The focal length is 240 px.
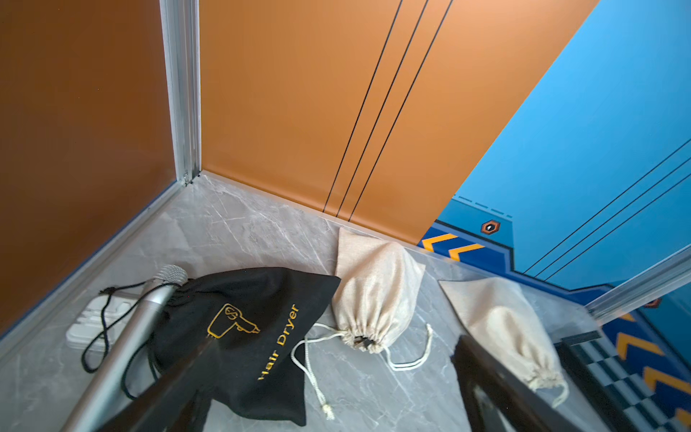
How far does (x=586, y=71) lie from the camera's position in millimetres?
412

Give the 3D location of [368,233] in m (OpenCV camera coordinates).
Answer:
(0.077, 0.050, 0.614)

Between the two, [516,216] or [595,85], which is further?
[516,216]

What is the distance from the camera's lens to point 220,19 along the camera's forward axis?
1.377 feet

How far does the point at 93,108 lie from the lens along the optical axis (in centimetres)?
32.7

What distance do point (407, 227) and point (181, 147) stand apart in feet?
1.855

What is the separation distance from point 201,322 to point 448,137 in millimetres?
519

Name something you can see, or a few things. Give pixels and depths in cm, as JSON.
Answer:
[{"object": "silver rod", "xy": [138, 321], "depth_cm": 29.2}]

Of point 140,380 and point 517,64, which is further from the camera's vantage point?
point 517,64

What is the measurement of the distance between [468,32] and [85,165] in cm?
61.3

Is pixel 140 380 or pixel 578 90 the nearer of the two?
pixel 140 380

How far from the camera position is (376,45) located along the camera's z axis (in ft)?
1.379

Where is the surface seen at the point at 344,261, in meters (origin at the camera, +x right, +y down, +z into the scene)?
(0.014, 0.093, 0.486)

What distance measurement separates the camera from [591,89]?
0.427 meters

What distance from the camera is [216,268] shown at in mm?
414

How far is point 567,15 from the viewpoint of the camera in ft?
1.225

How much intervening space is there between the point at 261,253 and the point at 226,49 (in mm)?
361

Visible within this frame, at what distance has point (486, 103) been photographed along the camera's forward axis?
45.5 centimetres
